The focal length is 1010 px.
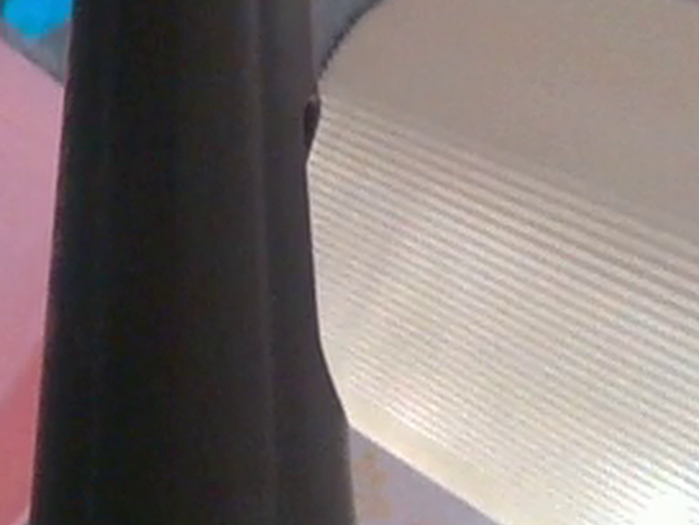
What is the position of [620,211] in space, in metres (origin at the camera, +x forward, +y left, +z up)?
(0.368, -0.092, 0.018)

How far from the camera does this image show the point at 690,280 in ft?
1.18

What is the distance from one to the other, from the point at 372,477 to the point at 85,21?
614mm

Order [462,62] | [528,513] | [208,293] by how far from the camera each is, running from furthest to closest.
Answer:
[528,513], [462,62], [208,293]

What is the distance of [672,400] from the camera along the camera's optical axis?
370 millimetres

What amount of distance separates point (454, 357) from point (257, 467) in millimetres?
352

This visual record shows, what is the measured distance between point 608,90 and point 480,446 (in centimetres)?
14.9

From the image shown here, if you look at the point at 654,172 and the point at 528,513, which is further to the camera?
the point at 528,513

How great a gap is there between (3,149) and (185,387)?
0.20 metres

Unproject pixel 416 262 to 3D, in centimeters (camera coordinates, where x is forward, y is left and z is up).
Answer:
(40.7, -2.5, 0.0)

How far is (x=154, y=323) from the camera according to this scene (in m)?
0.07

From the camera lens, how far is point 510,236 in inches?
15.09

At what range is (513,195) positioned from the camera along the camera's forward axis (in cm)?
38.1

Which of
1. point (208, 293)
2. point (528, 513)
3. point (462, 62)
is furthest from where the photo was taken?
point (528, 513)

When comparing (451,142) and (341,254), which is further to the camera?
(341,254)

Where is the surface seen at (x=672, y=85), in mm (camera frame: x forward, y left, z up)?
(395, -117, 65)

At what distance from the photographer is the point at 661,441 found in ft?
1.24

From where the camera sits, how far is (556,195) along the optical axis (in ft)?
1.24

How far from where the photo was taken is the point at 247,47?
8.3 centimetres

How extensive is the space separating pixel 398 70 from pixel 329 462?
0.34m

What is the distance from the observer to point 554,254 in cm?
37.7

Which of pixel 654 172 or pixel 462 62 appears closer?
pixel 654 172
